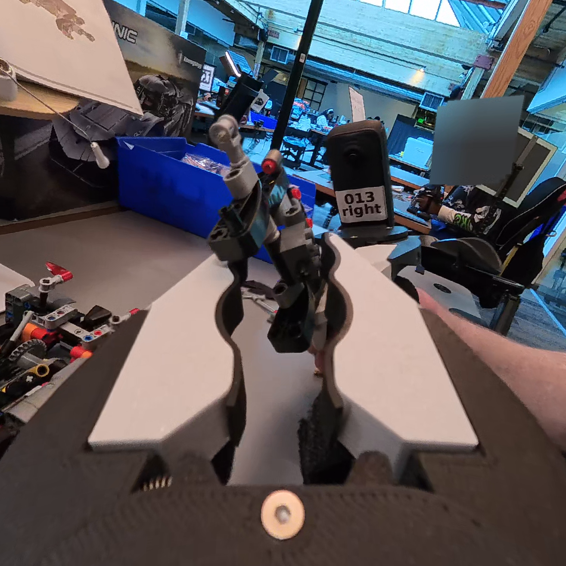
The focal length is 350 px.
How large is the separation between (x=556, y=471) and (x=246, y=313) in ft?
1.123

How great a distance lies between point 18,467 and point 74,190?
50.6 cm

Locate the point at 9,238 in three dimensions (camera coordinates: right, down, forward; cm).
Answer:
(-29.6, -4.8, 37.5)

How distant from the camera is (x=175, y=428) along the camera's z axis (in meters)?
0.065

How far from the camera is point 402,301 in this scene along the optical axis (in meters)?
0.096

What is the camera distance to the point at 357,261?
0.113 metres

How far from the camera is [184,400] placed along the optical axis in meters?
0.070

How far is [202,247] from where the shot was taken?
0.505m

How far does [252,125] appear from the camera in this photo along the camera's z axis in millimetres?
3552

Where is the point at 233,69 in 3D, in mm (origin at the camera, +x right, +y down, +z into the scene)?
(-435, -1869, 2979)

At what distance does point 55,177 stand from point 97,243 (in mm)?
105

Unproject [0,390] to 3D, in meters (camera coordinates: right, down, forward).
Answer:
(-0.150, 0.057, 0.186)

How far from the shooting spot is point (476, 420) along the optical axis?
6.6 centimetres

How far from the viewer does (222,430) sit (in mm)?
73

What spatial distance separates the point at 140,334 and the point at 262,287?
35.8cm

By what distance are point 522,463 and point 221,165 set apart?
694mm

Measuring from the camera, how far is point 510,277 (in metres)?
2.051
